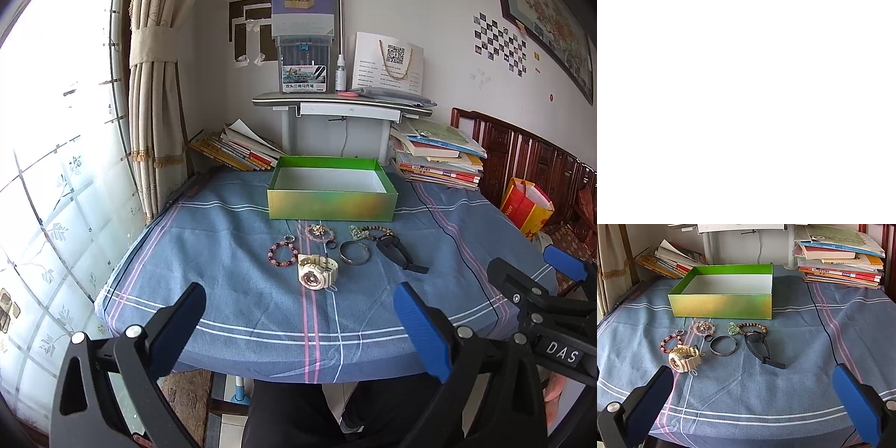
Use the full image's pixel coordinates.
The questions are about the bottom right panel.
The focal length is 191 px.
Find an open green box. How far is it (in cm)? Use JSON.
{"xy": [722, 305], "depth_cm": 46.8}
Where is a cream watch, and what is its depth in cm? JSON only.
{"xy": [683, 357], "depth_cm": 34.7}
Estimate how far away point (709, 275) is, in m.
0.645
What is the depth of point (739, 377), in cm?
33.7
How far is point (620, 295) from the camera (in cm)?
59.7
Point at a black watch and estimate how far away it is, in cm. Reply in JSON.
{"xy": [761, 346], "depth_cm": 40.5}
